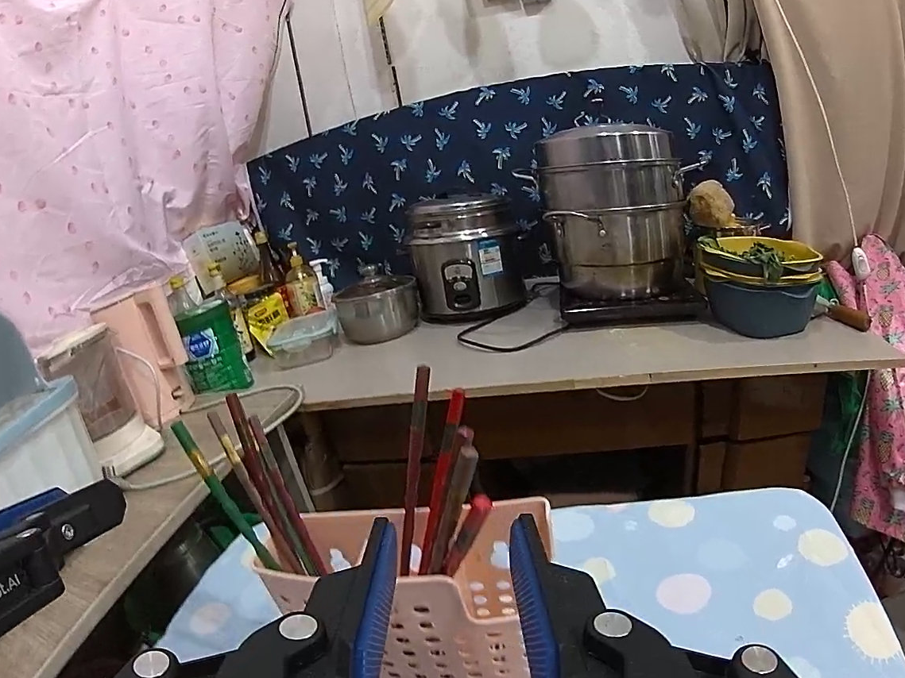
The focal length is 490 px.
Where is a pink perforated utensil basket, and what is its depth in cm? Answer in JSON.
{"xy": [455, 647], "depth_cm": 27.9}
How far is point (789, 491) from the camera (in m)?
0.434
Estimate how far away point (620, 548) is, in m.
0.431
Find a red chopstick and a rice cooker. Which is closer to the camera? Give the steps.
Red chopstick: at (424, 371), depth ≈ 30.3 cm
Rice cooker: at (464, 238), depth ≈ 95.1 cm
Comparison: 30.3 < 95.1
Closer to the camera: red chopstick
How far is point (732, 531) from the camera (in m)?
0.409
